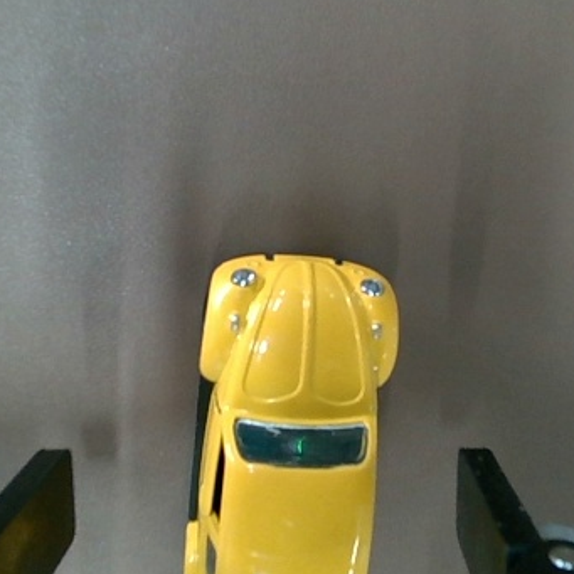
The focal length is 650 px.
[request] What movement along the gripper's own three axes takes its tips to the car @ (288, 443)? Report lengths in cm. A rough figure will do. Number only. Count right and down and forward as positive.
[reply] 1, -1, -2
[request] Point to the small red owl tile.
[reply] not visible
